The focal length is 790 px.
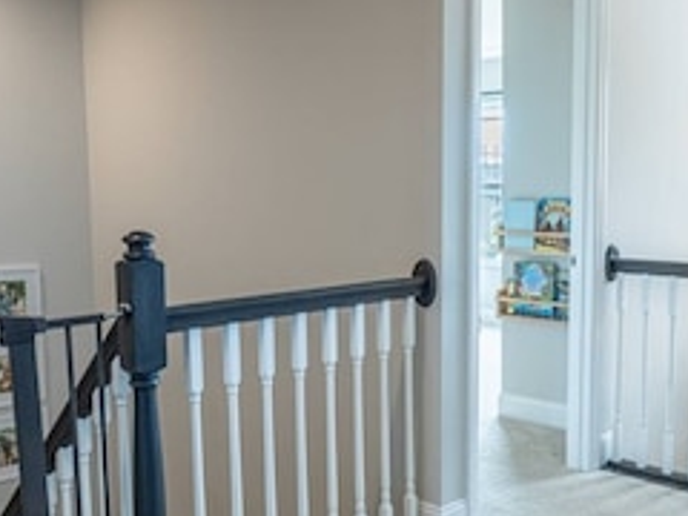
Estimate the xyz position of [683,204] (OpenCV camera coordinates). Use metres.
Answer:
(1.74, -0.27, 3.84)

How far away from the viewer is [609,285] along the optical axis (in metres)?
3.36

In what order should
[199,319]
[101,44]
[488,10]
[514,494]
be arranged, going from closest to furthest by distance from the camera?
1. [199,319]
2. [514,494]
3. [101,44]
4. [488,10]

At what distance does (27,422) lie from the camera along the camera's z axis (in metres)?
2.08

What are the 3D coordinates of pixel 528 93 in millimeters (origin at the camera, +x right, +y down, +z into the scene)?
(1062, -926, 4396)

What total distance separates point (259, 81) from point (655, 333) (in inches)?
84.1

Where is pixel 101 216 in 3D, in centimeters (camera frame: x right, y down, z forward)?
(-126, -21, 453)

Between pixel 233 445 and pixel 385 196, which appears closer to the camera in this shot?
pixel 233 445

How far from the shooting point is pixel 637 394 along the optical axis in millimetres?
3531

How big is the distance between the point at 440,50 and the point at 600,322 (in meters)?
1.46

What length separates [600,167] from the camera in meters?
3.28

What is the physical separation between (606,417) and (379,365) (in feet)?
4.18

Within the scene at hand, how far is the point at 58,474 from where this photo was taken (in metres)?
2.52

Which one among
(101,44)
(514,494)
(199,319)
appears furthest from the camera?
(101,44)

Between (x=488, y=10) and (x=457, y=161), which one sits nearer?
(x=457, y=161)

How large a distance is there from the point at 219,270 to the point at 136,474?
1744mm

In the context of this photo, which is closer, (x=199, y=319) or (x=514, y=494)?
(x=199, y=319)

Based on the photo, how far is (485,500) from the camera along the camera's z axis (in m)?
3.14

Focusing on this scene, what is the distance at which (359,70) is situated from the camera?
2940 mm

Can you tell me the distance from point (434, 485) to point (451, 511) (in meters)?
0.12

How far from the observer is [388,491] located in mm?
2682

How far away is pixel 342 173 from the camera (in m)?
3.05

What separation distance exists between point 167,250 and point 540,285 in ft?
6.58
